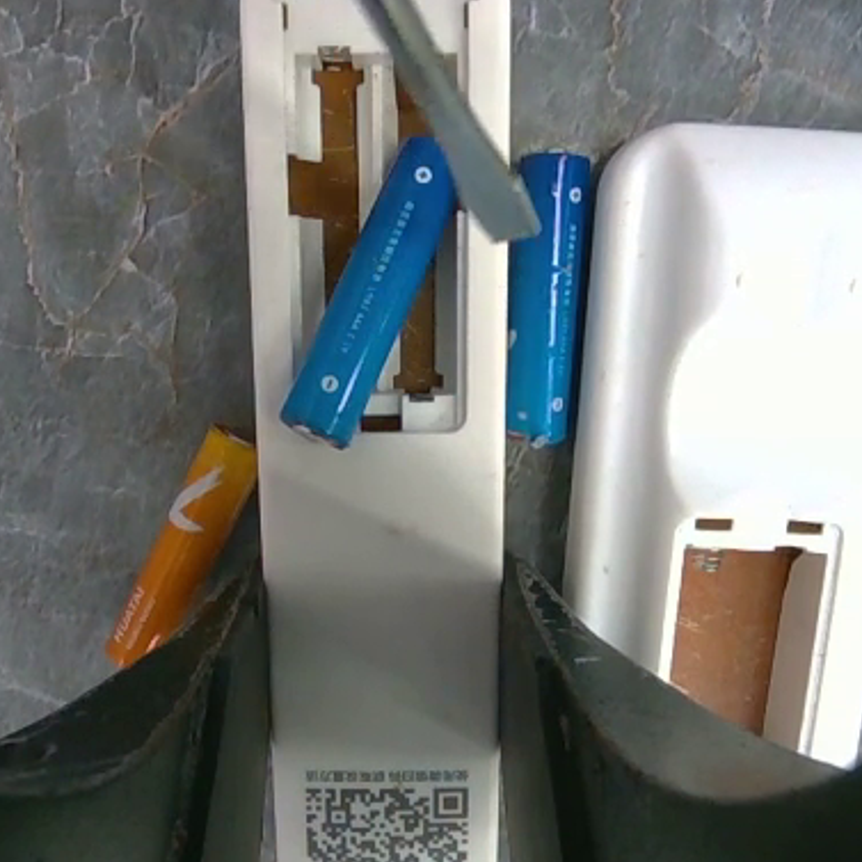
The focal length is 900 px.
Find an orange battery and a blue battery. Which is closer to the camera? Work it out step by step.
Orange battery: at (218, 488), depth ≈ 13.9 cm
Blue battery: at (371, 305), depth ≈ 11.8 cm
Compare the depths: 11.8 < 13.9
Closer to the camera: blue battery
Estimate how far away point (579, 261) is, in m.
0.133
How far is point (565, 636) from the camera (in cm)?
10.9
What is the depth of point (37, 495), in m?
0.148
